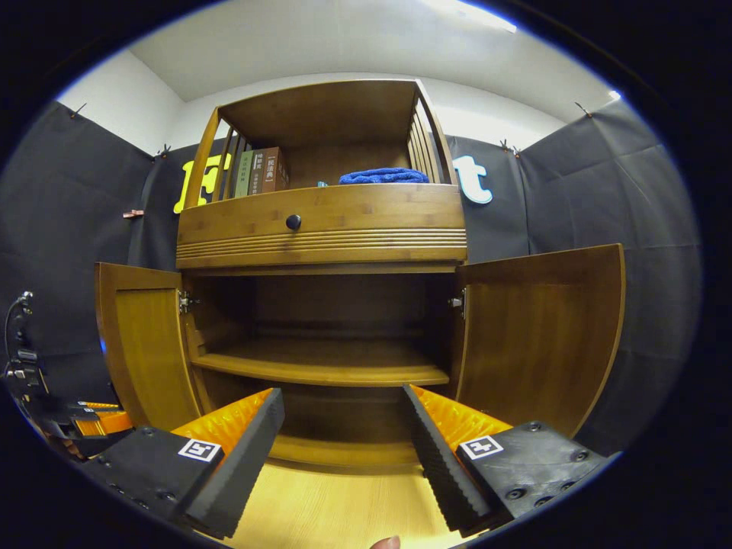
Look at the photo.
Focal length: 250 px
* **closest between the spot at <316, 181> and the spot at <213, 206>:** the spot at <213, 206>
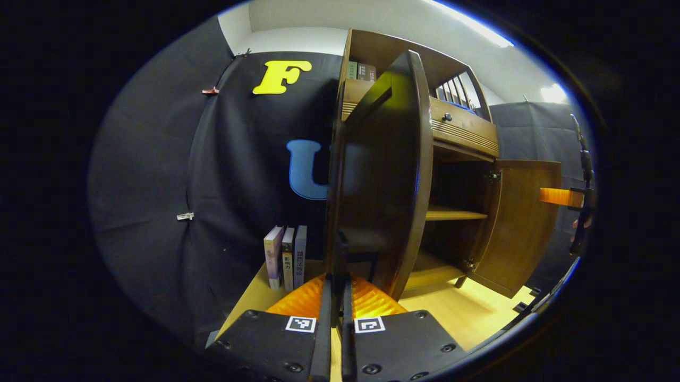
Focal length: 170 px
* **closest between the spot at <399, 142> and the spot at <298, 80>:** the spot at <399, 142>
